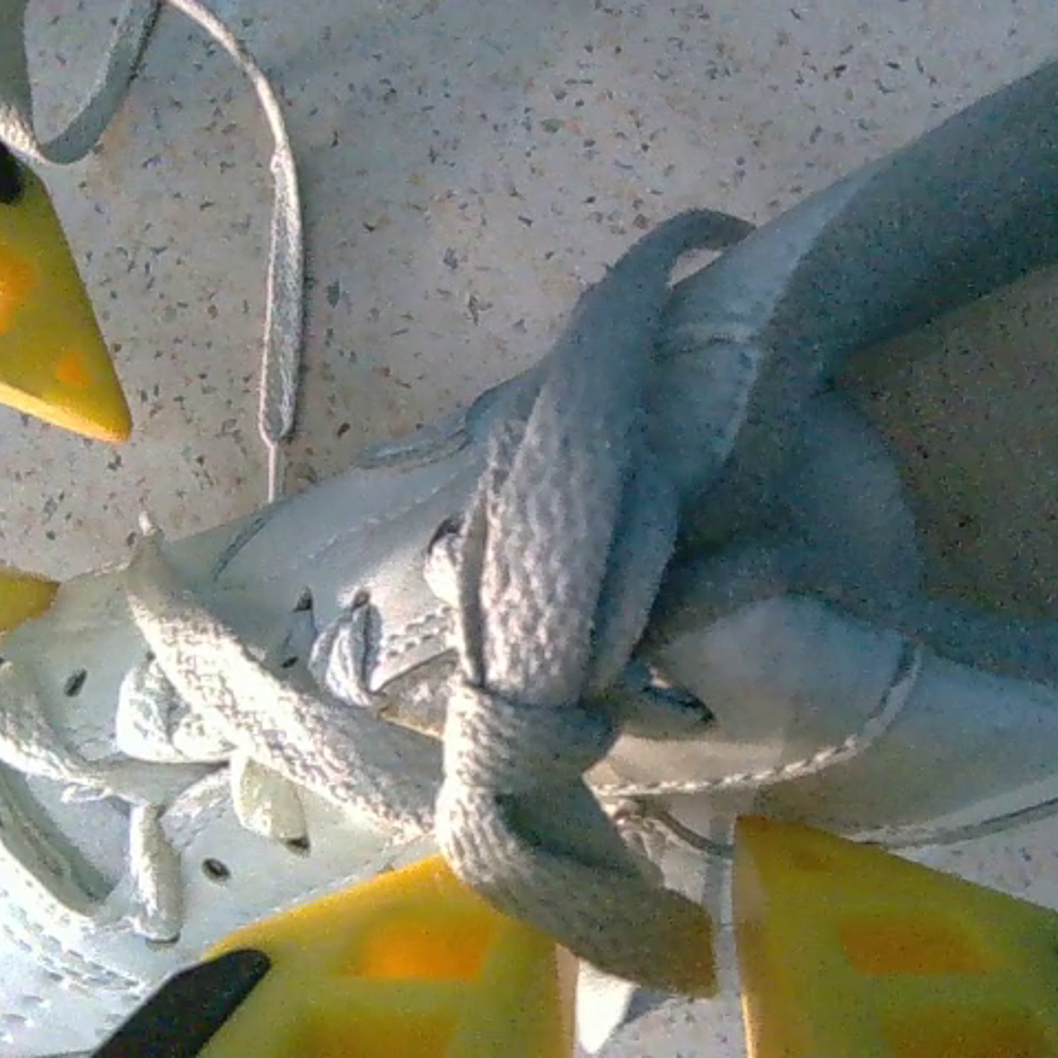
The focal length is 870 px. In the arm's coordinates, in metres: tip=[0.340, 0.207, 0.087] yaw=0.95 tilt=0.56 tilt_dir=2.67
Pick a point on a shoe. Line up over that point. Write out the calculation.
Shoe: pixel (732, 545)
Where the gripper would land: (657, 858)
Offset right in the picture ≈ 0.008 m
Offset up in the picture ≈ 0.032 m
Picture right, in the arm's axes = (cos(yaw), sin(yaw)) = (cos(0.95), sin(0.95)) = (0.582, 0.813)
Picture up, in the arm's axes = (-sin(yaw), cos(yaw)) = (-0.813, 0.582)
Move = offset right × picture right + offset up × picture up = 0.008 × (0.582, 0.813) + 0.032 × (-0.813, 0.582) = (-0.021, 0.025) m
New position = tip + move = (0.340, 0.207) + (-0.021, 0.025) = (0.319, 0.232) m
Distance to move = √((-0.021)² + 0.025²) = 0.033 m
Lined up already (within 0.02 m)? 0.033 ≥ 0.02, so no
